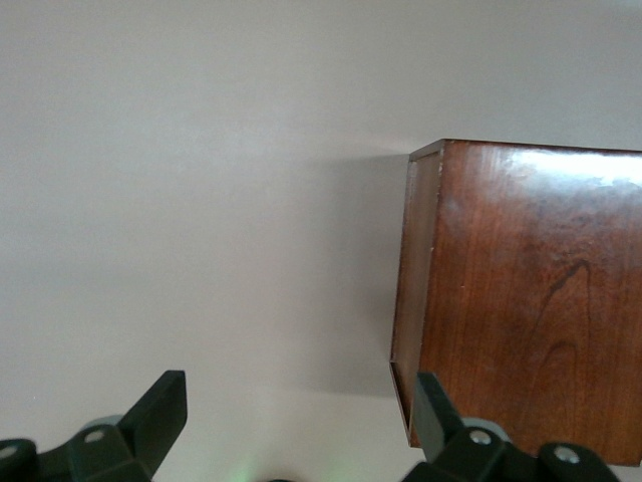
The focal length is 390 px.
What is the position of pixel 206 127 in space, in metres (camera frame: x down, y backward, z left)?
(-0.185, -0.608, 0.185)

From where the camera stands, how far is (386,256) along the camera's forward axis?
0.624 m

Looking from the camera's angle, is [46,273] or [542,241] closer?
[542,241]

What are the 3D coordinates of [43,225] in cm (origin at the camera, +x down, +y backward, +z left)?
(-3.3, -64.4, 46.9)

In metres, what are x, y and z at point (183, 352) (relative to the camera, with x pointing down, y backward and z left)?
(0.185, -0.666, 0.243)

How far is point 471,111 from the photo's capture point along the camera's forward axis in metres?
0.585

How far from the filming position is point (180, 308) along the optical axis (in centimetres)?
65.5

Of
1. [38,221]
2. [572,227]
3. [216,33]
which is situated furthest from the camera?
[38,221]

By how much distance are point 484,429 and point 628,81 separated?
0.675 metres

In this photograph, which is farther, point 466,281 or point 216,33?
point 216,33

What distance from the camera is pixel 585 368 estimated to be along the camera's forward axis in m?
0.419

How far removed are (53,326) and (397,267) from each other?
1.969 feet

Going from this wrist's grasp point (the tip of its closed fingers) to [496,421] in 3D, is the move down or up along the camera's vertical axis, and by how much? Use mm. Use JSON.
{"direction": "down", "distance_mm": 135}

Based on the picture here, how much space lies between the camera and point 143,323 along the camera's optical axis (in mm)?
662

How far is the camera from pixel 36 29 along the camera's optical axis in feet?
1.963

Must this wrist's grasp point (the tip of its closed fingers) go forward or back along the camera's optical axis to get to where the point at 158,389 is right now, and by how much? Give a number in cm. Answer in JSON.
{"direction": "back", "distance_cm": 3.2}

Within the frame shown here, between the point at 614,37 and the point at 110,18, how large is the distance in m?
0.750

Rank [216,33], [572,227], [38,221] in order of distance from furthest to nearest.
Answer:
[38,221]
[216,33]
[572,227]

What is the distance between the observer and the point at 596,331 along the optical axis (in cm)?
41.2

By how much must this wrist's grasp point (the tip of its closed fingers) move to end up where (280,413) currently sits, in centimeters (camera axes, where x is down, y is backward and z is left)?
(23.0, -51.0, 6.6)

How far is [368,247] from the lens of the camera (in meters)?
0.623

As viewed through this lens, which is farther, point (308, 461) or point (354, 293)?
point (308, 461)

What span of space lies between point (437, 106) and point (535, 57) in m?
0.156

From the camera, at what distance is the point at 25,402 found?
69.4 cm

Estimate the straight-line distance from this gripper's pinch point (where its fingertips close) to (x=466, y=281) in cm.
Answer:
29.7

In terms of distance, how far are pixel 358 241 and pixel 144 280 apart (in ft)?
1.191

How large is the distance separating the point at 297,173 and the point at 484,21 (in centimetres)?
35.4
